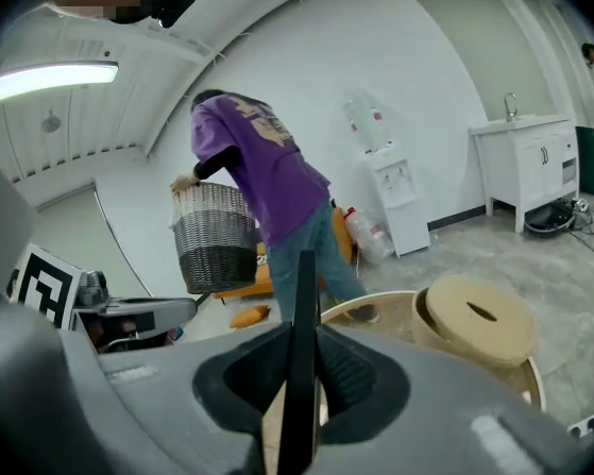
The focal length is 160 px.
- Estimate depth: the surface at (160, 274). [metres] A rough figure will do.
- Close to 2.09 metres.
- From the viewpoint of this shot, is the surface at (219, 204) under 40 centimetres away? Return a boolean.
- False
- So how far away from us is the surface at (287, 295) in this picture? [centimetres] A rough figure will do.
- Estimated at 70 centimetres.
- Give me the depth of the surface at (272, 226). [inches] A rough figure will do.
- Somewhere near 22 inches.
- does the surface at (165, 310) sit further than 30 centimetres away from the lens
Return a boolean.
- False
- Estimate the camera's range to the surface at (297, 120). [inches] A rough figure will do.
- Its depth is about 53 inches.
